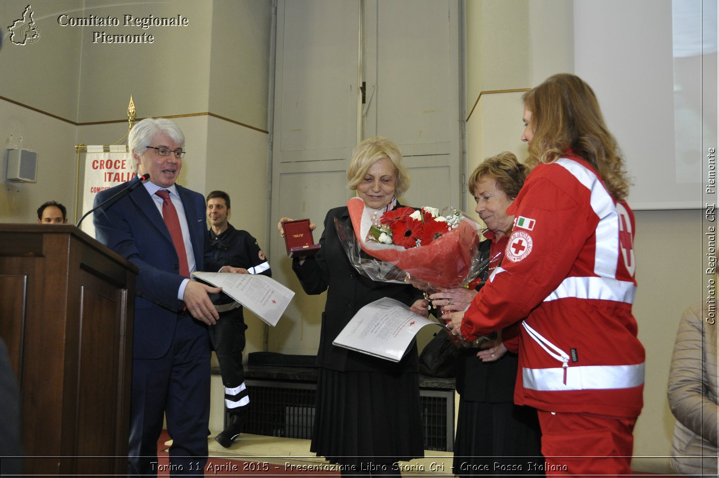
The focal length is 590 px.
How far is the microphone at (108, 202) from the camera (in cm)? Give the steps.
Edge pixels: (76, 224), (149, 174)
Real span parallel to the image plane ≈ 33.9 cm
Span in the image = √((149 - 76)² + (224 - 174)²) = 88 px
Depth = focal length × real span / span in the image = 590 × 33.9 / 88 = 227.3 cm
